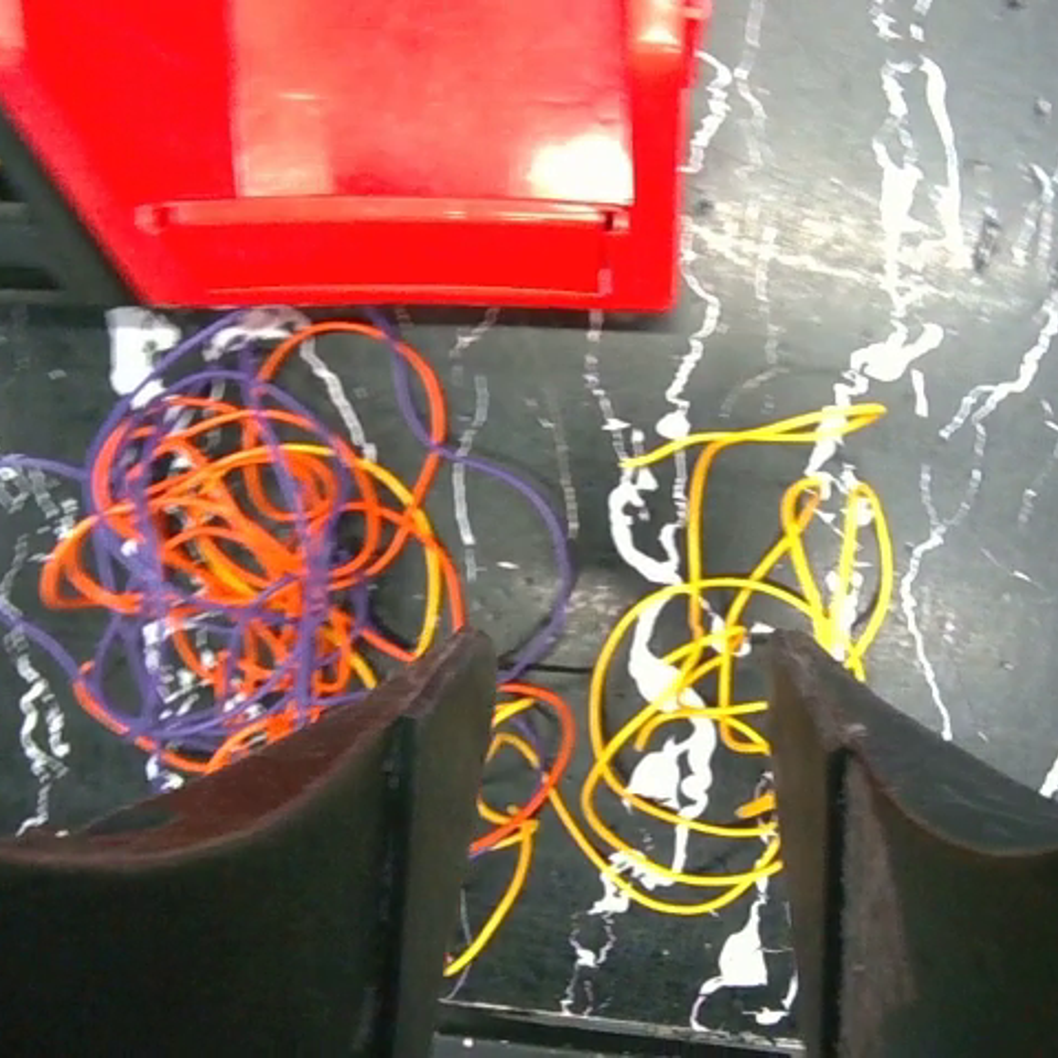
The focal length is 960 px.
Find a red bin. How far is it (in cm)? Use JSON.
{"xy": [378, 133], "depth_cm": 23.2}
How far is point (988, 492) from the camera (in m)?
0.250
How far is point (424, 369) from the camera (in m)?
0.245
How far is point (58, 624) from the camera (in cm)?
26.1
